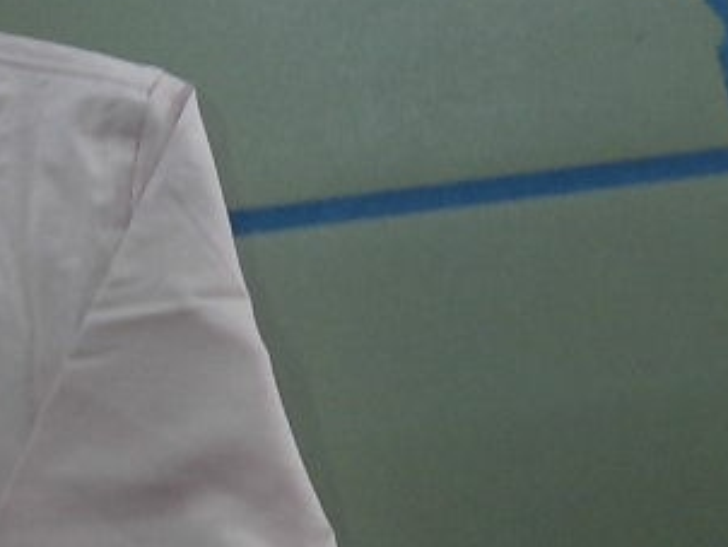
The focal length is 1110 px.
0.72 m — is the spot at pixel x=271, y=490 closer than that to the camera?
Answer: yes
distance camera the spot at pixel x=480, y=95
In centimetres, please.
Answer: 42 cm
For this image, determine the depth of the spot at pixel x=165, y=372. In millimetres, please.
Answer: 383 mm
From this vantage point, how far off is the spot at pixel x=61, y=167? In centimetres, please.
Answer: 40 cm
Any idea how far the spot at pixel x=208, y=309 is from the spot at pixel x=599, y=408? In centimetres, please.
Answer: 14 cm
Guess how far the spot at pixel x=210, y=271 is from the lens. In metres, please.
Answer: 0.39 m
